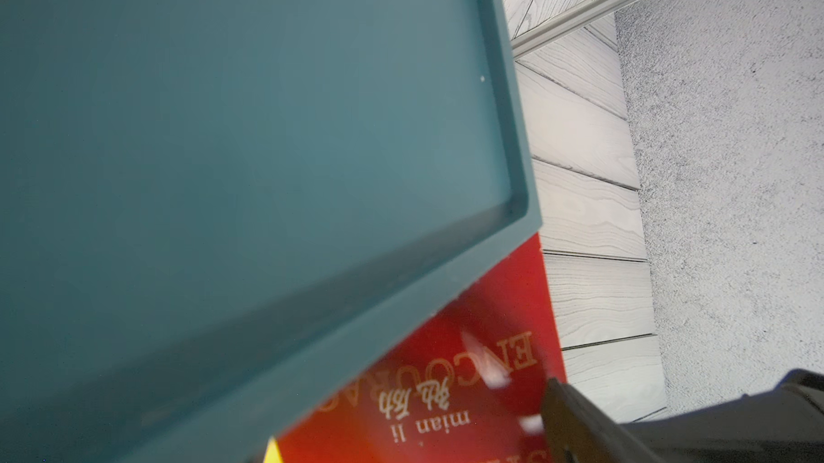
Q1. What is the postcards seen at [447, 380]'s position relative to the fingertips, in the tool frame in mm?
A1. It's 16 millimetres to the right, 1 millimetre up and 2 millimetres forward.

